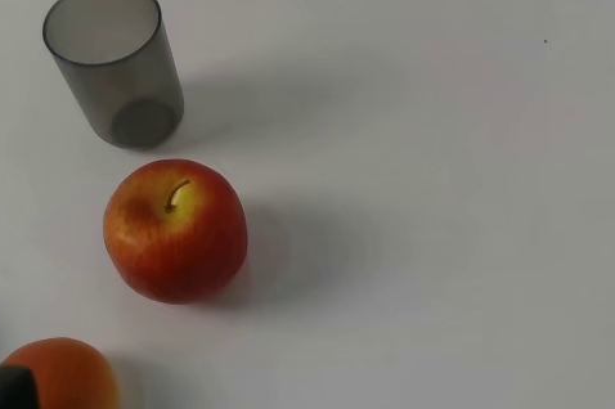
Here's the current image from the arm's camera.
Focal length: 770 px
Centring the grey cup horizontally in the photo means moving it to the right.
From the peach at <67, 396>, the spot where the apple at <174, 232> is lies, in the camera's frame, 4.9 cm to the right, 8.1 cm up and 2.0 cm forward.
The answer for where the apple is vertically in the image relative to the grey cup is down.
